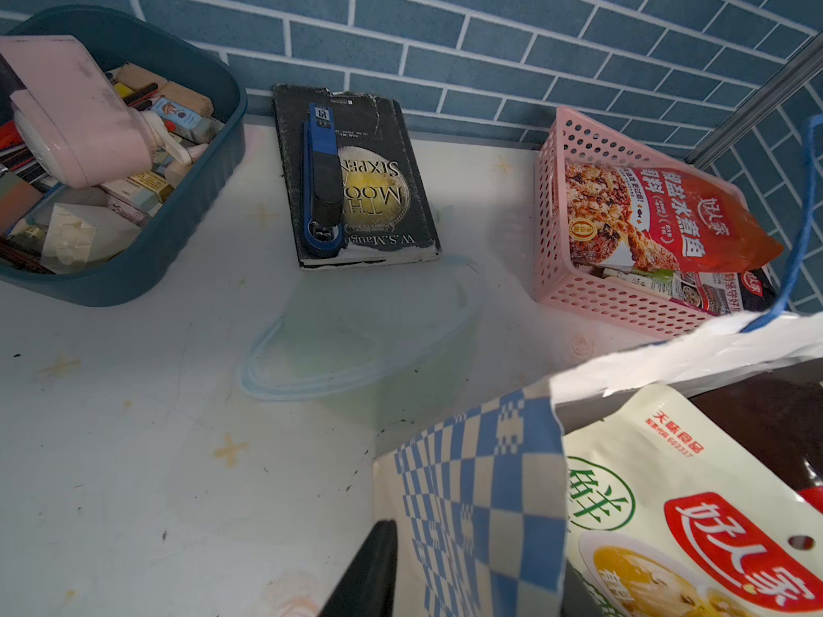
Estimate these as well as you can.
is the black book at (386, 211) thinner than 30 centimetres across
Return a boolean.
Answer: true
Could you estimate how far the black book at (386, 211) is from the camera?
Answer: roughly 15.3 inches
